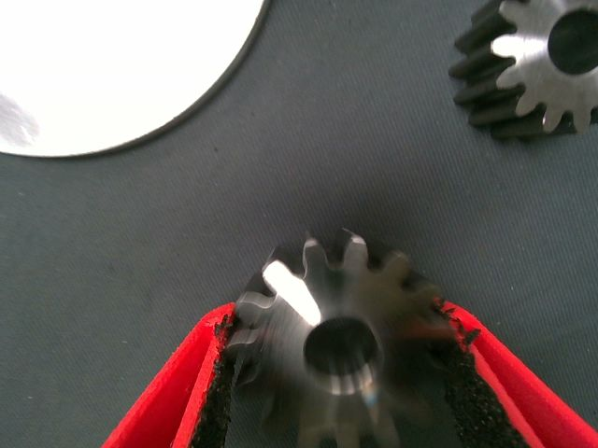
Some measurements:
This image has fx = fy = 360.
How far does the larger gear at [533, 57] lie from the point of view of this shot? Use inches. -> The larger gear at [533, 57] sits about 3.2 inches away.
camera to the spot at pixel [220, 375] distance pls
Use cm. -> Somewhere near 7.2 centimetres.
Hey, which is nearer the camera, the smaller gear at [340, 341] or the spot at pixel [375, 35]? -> The smaller gear at [340, 341].
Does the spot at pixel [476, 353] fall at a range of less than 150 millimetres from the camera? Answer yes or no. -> Yes.
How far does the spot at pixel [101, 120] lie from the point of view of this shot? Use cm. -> The depth is 9.8 centimetres.
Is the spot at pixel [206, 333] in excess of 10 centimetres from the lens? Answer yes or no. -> No.
